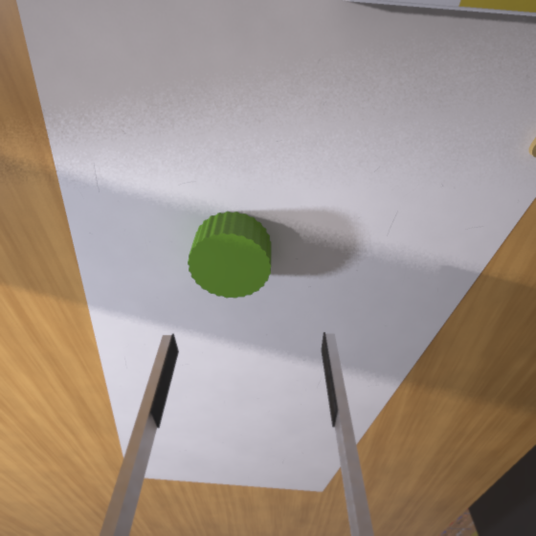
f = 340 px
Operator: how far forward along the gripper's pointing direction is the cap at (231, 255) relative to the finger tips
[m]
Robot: about 0.057m
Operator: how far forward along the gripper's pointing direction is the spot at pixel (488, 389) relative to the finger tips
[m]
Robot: about 0.080m
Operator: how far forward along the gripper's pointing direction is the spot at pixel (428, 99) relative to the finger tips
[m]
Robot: about 0.077m
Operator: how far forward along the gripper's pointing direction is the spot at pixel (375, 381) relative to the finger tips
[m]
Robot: about 0.081m
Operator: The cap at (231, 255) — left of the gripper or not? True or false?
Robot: true
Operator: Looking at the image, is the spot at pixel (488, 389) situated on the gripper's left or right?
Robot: right
